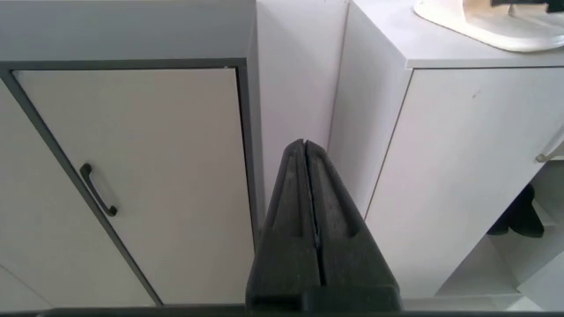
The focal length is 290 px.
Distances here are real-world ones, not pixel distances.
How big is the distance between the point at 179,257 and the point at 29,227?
0.24m

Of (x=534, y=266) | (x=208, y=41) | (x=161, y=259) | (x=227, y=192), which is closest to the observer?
(x=208, y=41)

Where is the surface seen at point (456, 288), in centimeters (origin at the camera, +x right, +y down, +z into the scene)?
(46.0, 32.7, 74.7)

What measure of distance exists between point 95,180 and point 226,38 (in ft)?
0.89

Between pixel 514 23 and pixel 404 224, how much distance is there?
31.8 centimetres

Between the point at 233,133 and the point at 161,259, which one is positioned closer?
the point at 233,133

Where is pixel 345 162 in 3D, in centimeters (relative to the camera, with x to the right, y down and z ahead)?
(12.8, 0.1, 56.8)

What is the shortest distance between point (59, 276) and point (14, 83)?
46.5 cm

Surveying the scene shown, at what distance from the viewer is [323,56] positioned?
0.58m

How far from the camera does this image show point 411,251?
557mm

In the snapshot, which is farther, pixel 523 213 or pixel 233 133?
pixel 523 213

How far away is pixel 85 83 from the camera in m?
0.30

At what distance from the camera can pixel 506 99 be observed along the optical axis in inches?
12.87

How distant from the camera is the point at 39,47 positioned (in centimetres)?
29.8

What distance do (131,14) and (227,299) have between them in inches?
23.90

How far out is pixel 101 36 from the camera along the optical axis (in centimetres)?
31.2

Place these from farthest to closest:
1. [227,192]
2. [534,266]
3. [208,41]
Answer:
[534,266] → [227,192] → [208,41]

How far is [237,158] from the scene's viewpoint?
37.1 cm

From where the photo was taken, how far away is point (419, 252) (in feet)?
1.84

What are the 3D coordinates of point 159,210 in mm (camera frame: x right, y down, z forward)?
(-183, 75, 447)

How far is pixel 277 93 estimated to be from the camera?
2.067ft

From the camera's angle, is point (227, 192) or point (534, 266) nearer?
point (227, 192)

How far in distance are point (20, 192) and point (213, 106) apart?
1.105 feet
